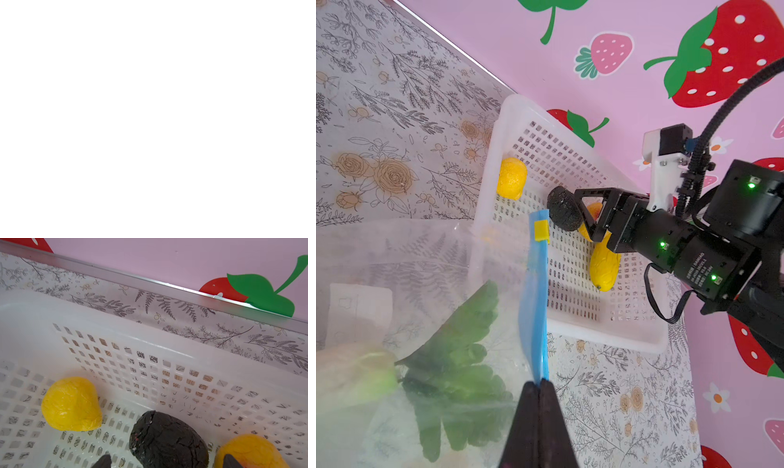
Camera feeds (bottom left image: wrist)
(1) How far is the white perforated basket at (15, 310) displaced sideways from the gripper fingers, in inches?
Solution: left: 4.5
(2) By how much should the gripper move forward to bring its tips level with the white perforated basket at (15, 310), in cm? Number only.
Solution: 6.8
